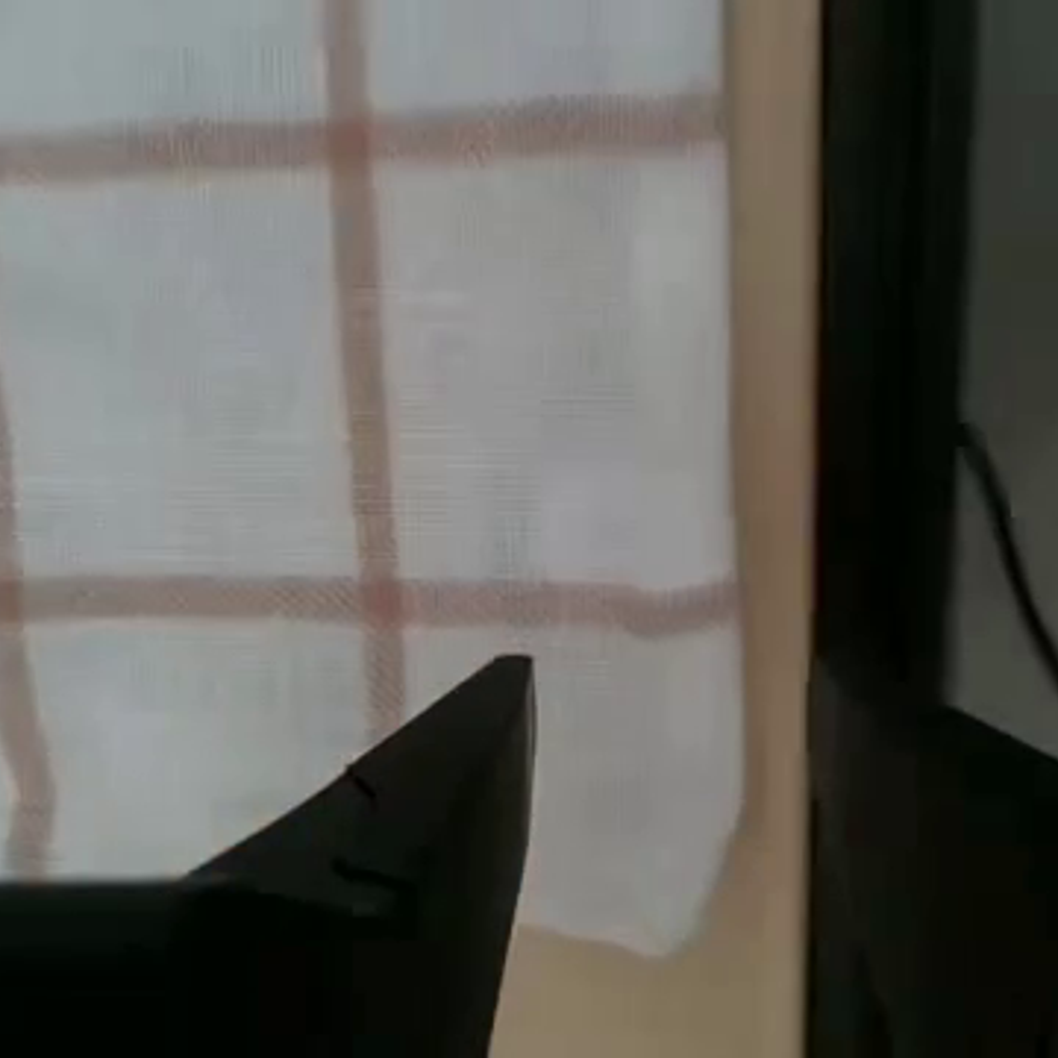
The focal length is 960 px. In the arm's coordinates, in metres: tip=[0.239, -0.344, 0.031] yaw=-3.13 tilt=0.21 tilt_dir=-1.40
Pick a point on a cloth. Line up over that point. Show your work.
Cloth: pixel (192, 342)
Spot straight below the gripper: (669, 620)
Error right in the image ≈ -0.075 m
Error up in the image ≈ 0.044 m
Image right, in the arm's axes = (cos(yaw), sin(yaw)) = (cos(-3.13), sin(-3.13)) = (-1.000, -0.012)
Image up, in the arm's axes = (-sin(yaw), cos(yaw)) = (0.012, -1.000)
Move = error right · image right + error up · image up = -0.075 · (-1.000, -0.012) + 0.044 · (0.012, -1.000) = (0.076, -0.043) m
New position = tip + move = (0.239, -0.344) + (0.076, -0.043) = (0.315, -0.387) m
Length of the move = √(0.076² + (-0.043)²) = 0.087 m
Lined up already (within 0.02 m)? 0.087 ≥ 0.02, so no
